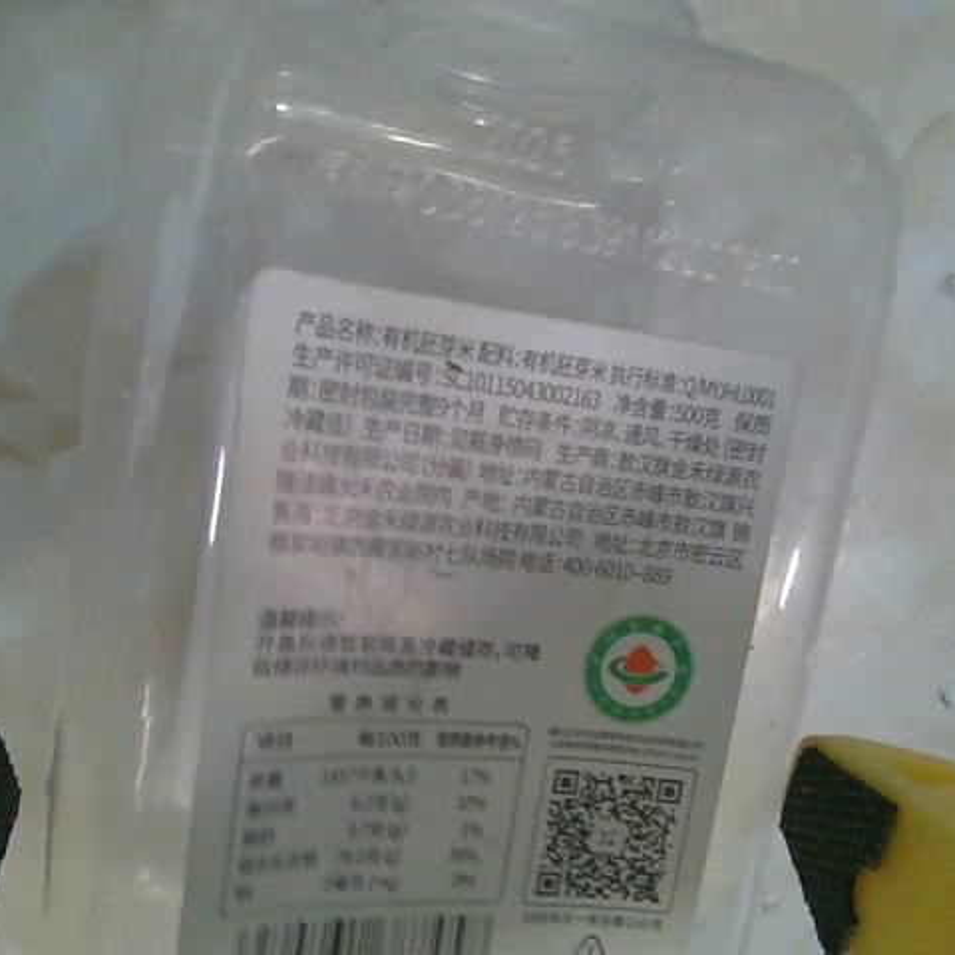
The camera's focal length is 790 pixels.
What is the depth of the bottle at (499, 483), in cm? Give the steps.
True size ≈ 13.4 cm
Edge pixels: (85, 452), (843, 510)
Size in the image = √((843 - 85)² + (510 - 452)²) = 760 px
Depth = focal length × true size / size in the image = 790 × 13.4 / 760 = 13.9 cm
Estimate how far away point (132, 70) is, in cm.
12.2
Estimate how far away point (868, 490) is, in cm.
14.2
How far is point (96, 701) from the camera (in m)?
0.14
